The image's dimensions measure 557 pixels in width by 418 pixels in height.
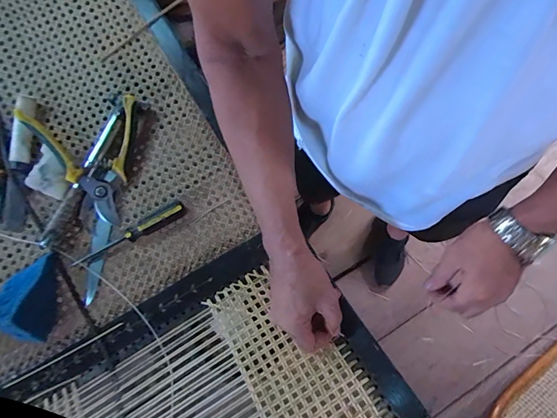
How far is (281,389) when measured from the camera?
428mm

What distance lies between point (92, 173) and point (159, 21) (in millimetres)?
249

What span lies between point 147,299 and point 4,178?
0.838 feet

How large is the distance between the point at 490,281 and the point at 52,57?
660 mm

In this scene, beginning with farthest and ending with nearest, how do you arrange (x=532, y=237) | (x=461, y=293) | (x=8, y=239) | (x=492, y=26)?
(x=8, y=239) → (x=461, y=293) → (x=532, y=237) → (x=492, y=26)

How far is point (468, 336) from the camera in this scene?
1188 millimetres

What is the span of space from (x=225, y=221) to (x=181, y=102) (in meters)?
0.191

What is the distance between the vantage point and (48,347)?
19.42 inches

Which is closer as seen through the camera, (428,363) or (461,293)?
(461,293)

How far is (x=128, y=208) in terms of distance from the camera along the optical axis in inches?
20.49

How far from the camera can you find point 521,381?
44.10 inches

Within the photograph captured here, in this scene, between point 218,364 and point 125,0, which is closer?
point 218,364

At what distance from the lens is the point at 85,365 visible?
0.492 m

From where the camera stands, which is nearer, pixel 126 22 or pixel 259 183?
pixel 259 183

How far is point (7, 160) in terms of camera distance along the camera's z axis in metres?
0.506

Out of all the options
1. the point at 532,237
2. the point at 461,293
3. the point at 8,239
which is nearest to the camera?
the point at 532,237

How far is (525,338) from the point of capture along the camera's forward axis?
1.178 m

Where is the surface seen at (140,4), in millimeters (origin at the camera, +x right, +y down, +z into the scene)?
(-209, -312, 551)

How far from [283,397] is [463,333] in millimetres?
1026

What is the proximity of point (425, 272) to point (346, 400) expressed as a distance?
3.073 feet

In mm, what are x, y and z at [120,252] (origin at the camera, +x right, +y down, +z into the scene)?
(-222, 62, 513)

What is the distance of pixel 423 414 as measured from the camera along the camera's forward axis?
36.9 cm

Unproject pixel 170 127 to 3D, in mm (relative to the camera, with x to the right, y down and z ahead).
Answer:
(-158, -121, 534)
